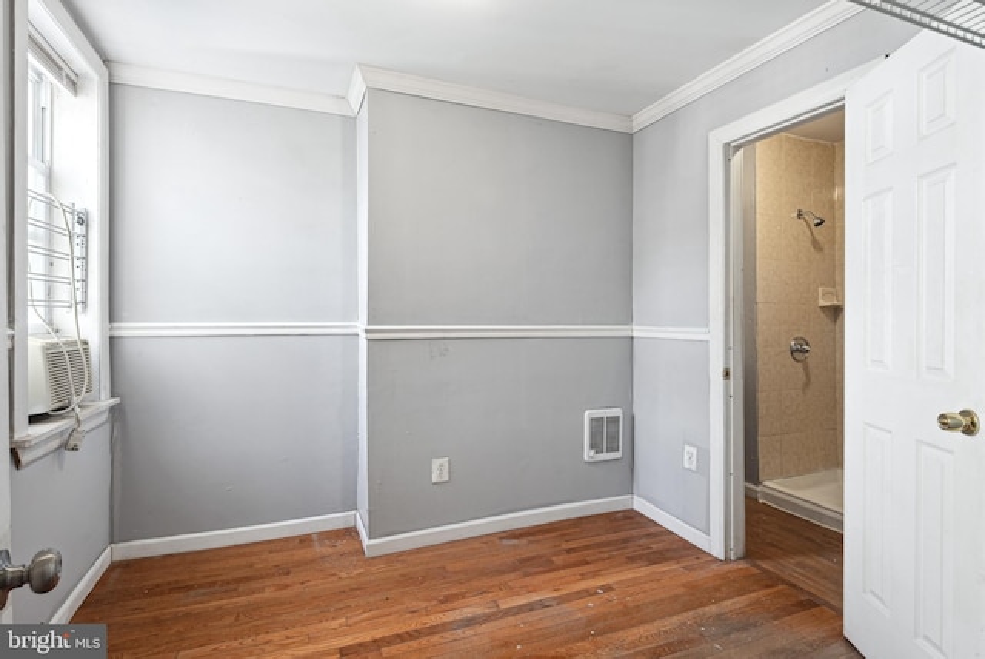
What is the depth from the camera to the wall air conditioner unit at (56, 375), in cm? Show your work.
Edge pixels: (48, 336), (48, 413)
Physical size across the view ≈ 28.2 cm
Apparent size = 413 - 336 = 77 px
Focal length ≈ 510 px
Depth = focal length * physical size / apparent size = 510 * 28.2 / 77 = 186.8 cm
